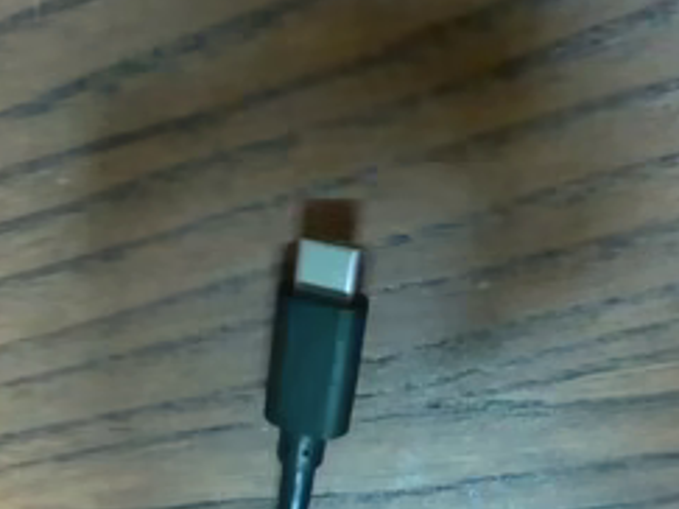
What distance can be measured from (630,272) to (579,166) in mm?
16

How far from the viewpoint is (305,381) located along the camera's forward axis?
0.121 m

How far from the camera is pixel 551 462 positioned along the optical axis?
12.9 cm

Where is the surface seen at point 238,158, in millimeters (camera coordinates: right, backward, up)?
(-13, -119, 12)

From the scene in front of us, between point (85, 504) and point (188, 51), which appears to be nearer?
point (188, 51)

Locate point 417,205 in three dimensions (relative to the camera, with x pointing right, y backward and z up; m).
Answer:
(0.010, -0.119, 0.006)

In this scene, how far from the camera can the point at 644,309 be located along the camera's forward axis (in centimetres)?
12.1

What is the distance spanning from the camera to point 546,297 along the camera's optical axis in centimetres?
12.2

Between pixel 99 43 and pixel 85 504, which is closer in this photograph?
pixel 99 43

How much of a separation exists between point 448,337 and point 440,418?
0.012 m

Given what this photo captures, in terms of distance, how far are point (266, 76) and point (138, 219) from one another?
26 millimetres

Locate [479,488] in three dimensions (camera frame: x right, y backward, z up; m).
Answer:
(0.020, -0.131, -0.034)

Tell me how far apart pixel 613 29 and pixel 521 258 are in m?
0.030

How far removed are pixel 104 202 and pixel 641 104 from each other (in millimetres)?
70

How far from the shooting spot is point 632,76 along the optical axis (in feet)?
0.370

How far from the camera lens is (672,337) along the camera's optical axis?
122 mm

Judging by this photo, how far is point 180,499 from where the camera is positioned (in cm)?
13.5

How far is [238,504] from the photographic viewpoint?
13.5 cm

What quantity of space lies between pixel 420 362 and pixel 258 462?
2.9cm

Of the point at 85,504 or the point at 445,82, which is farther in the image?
the point at 85,504

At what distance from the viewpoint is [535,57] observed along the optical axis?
11.3cm
